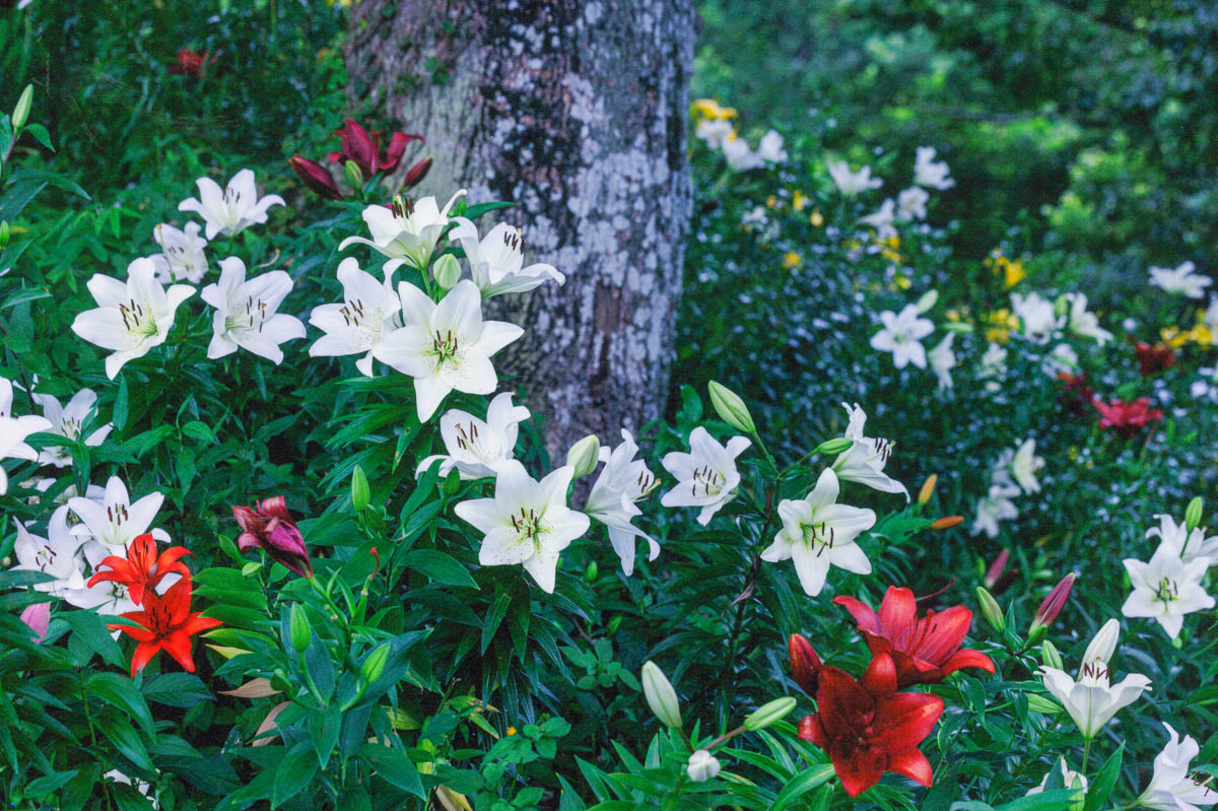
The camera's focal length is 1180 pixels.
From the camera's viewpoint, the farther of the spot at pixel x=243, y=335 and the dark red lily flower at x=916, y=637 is the spot at pixel x=243, y=335.
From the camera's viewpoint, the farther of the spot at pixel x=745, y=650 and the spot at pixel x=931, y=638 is the spot at pixel x=745, y=650.
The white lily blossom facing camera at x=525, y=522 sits 127 cm from the camera.
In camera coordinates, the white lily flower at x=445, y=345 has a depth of 131 cm.
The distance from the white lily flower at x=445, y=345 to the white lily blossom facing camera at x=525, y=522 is 22 cm.
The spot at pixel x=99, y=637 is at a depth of 119 cm.
